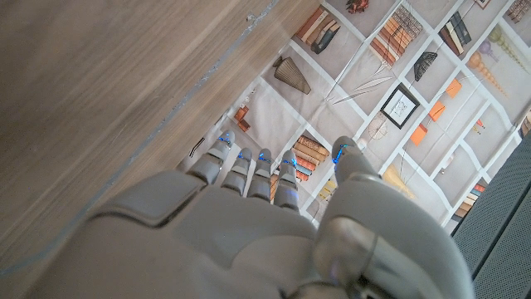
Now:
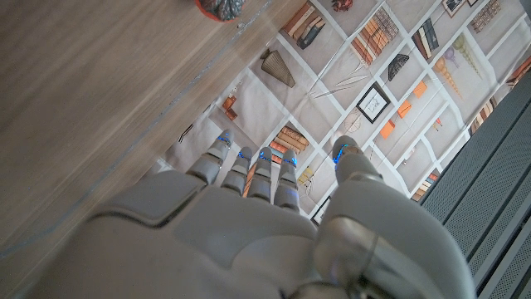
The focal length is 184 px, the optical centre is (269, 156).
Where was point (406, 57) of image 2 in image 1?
[434, 55]
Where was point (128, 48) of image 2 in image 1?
[98, 14]
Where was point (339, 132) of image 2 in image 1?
[363, 140]
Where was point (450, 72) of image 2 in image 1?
[488, 68]
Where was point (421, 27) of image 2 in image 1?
[448, 22]
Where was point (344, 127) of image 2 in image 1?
[368, 134]
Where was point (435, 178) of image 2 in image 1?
[482, 190]
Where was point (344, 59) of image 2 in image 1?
[363, 61]
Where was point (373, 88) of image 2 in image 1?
[399, 90]
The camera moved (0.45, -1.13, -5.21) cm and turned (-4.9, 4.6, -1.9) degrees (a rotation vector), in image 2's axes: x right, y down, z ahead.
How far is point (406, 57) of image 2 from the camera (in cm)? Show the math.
In image 1: (434, 55)
Lens distortion: small, but non-square pixels can throw off triangulation
Depth ≈ 69.6 cm
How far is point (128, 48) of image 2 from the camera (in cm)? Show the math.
In image 1: (98, 14)
Lens distortion: small, but non-square pixels can throw off triangulation
Depth ≈ 14.7 cm
